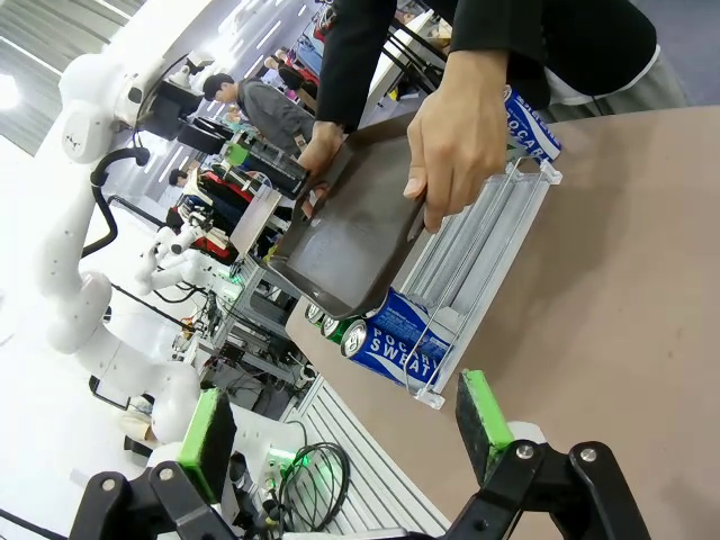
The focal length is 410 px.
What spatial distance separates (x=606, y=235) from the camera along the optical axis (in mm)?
423

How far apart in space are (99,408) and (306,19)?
4612mm

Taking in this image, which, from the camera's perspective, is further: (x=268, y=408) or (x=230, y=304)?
(x=268, y=408)

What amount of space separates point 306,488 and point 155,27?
4.188 metres

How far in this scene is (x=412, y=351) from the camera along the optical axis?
497mm

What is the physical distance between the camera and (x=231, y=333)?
2877 millimetres

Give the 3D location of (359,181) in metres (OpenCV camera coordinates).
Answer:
(-0.002, -0.156, 0.643)

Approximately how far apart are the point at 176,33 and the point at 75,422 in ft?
12.355

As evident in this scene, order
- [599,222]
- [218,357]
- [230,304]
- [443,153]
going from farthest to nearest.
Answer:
[218,357], [230,304], [599,222], [443,153]

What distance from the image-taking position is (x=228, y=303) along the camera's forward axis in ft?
8.265

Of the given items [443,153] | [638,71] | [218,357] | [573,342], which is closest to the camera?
[443,153]

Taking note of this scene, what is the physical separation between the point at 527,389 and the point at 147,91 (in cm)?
62.2

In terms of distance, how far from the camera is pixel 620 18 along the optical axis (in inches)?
19.20

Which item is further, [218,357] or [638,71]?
[218,357]

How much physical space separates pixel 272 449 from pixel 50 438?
2.979 metres

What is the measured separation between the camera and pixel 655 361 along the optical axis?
30.6cm

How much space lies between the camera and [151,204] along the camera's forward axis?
4630 mm

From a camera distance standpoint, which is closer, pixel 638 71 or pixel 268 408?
pixel 638 71

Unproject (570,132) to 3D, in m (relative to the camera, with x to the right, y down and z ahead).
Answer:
(0.333, -0.233, 0.561)

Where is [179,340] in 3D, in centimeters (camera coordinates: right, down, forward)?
(-127.0, 42.9, 265.7)

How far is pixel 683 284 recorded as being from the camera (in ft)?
1.028

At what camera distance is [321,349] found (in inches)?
34.69

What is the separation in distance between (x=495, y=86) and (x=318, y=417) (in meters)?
0.900
